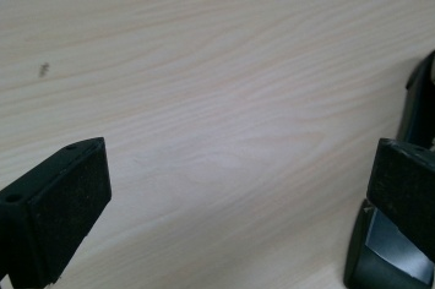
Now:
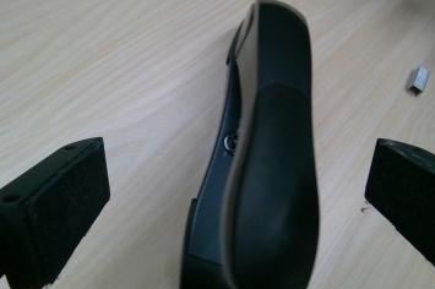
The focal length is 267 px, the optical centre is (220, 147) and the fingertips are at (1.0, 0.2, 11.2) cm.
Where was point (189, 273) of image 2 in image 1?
[363, 265]
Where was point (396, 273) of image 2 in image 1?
out of view
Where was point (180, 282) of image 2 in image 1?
[344, 270]
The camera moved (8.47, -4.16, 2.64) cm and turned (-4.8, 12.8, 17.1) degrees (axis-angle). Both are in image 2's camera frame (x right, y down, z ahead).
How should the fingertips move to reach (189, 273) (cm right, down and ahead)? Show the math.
In image 1: (363, 265)
Lens distortion: small
Without the rotation = (363, 265) rotated by (4.8, -12.8, -17.1) degrees = (313, 197)
Disparity in x = 313 - 189 = 124 px
Pixels from centre = 313 - 220 = 93 px
Depth = (focal length * move right - pixels from centre * move ahead) / disparity = (267 * 8.47 - 93 * 2.64) / 124 = (2261.49 - 245.52) / 124 = 2015.97 / 124 = 16.3 cm
Right of the camera = (x - centre x) * depth / focal length = (189 - 220) * 16.3 / 267 = -1.9 cm
Down from the camera = (y - centre y) * depth / focal length = (273 - 147) * 16.3 / 267 = 7.7 cm
From the fingertips = (right, down, depth) - fingertips = (-1.9, 7.7, 16.3) - (1.0, 0.2, 11.2) = (-2.9, 7.5, 5.1) cm
Would closing now pinch that exact spot? no
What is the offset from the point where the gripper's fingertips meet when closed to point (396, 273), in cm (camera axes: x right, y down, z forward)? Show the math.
In image 1: out of view, so can't triangulate
Depth by eye ≈ 19.8 cm
Right of the camera ≈ 13.2 cm
Down from the camera ≈ 9.5 cm
From the fingertips = (right, down, depth) - fingertips = (13.2, 9.5, 19.8) - (1.0, 0.2, 11.2) = (12.2, 9.3, 8.6) cm
Would closing now pinch that exact spot? no
